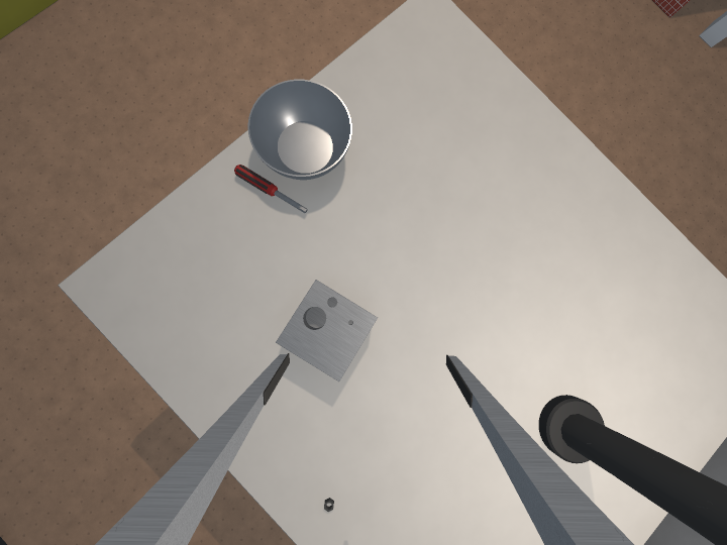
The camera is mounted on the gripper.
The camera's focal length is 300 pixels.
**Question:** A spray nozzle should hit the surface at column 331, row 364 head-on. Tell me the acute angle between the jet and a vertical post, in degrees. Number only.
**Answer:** 0

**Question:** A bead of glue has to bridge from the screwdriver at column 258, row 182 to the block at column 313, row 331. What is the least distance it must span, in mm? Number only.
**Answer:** 104

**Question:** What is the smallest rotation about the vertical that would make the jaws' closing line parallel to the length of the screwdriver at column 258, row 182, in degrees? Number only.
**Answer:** 31

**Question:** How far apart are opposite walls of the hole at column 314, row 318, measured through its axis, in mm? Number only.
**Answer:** 30

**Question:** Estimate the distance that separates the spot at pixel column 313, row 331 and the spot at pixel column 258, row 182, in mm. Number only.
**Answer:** 231

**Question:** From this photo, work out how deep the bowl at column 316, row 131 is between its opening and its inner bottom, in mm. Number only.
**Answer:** 53

